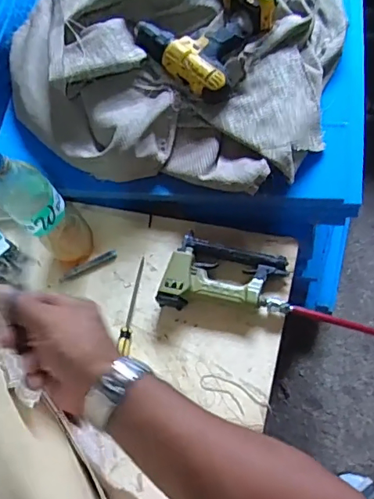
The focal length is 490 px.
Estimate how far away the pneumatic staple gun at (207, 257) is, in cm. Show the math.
Opposite edges: (163, 273), (269, 302)
Real size ≈ 18.7 cm
Apparent size = √((269 - 163)² + (302 - 273)²) = 110 px
Depth = focal length × real size / apparent size = 490 × 18.7 / 110 = 83.3 cm
